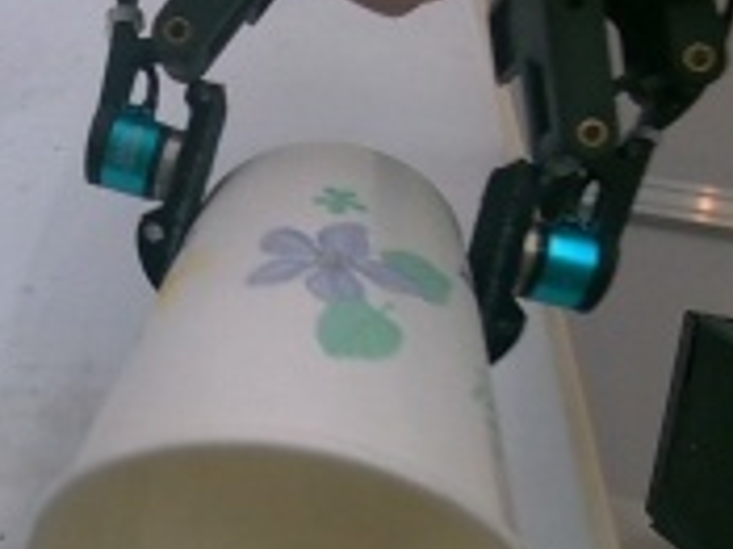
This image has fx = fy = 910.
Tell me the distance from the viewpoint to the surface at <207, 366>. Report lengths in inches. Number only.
4.4
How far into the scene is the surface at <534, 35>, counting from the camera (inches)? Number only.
7.0
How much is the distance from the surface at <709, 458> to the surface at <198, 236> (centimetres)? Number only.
8.7
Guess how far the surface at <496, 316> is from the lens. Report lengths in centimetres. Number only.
17.7
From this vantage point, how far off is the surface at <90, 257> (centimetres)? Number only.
33.4
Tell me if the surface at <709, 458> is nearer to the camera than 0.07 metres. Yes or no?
no
